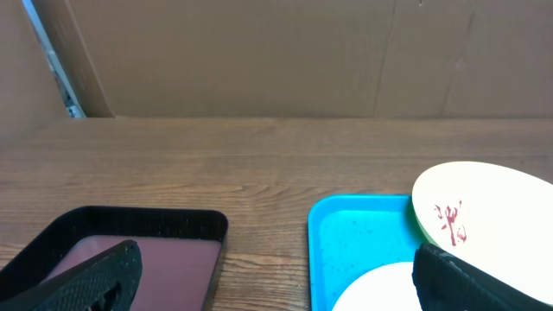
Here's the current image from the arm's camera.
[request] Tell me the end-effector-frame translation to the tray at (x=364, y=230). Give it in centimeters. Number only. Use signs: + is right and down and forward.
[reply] (+10.0, +14.7, +18.3)
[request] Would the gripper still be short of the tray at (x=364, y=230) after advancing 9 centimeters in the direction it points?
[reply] yes
